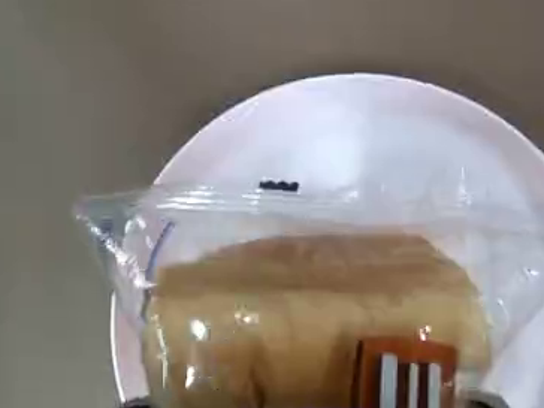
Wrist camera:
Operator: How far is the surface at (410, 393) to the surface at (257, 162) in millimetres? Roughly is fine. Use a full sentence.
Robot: The 3D distance between the surface at (410, 393) and the surface at (257, 162) comes to 122 mm.
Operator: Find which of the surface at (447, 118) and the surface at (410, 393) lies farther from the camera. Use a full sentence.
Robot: Looking at the surface at (447, 118) and the surface at (410, 393), the one further back is the surface at (447, 118).
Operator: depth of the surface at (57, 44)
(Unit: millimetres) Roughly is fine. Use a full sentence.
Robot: From the lens, the surface at (57, 44) is about 258 mm away.
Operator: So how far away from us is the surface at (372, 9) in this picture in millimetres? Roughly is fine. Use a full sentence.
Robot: The surface at (372, 9) is at a depth of 223 mm.
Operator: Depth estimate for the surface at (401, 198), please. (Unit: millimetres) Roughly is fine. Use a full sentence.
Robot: The camera is separated from the surface at (401, 198) by 215 mm.
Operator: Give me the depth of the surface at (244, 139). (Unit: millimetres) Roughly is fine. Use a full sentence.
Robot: The camera sees the surface at (244, 139) at a depth of 227 mm.
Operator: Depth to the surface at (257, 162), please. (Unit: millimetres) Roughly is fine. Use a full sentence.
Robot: From the look of it, the surface at (257, 162) is 229 mm from the camera.
